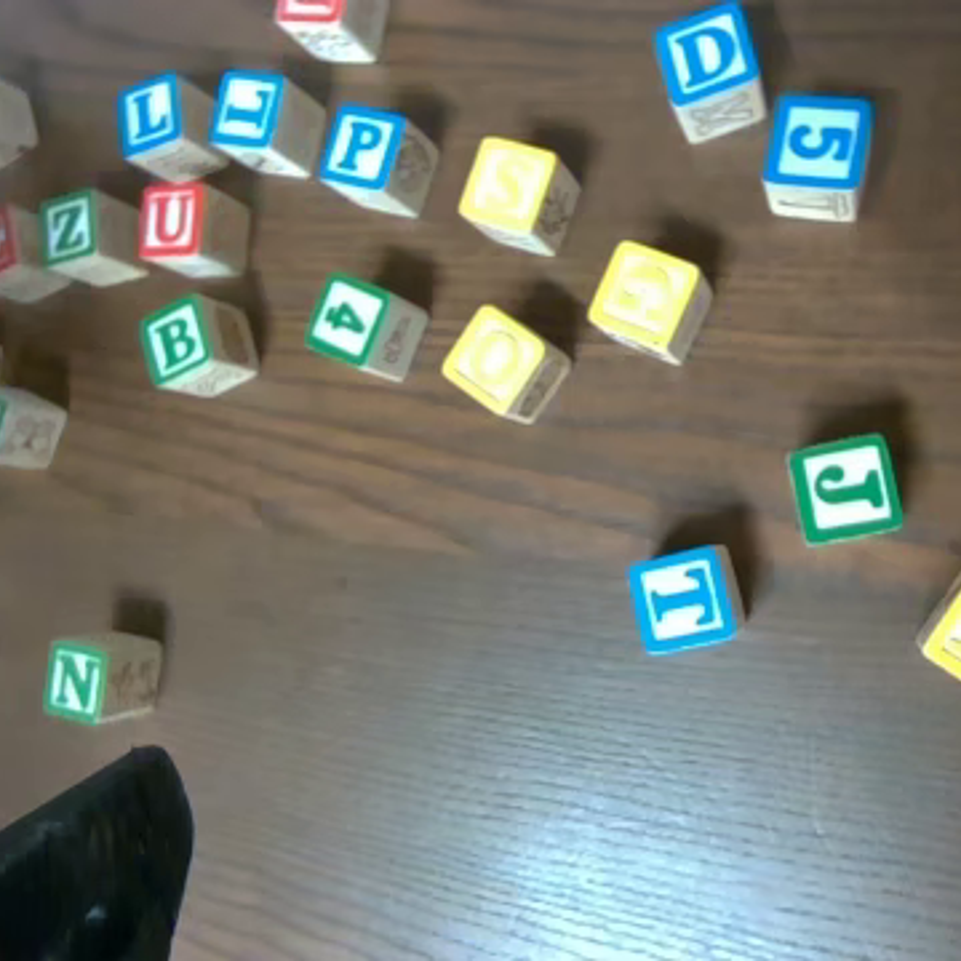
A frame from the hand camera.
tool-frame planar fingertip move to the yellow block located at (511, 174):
Left by 1.2 in / up by 1.6 in
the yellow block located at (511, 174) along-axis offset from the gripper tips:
9.9 in
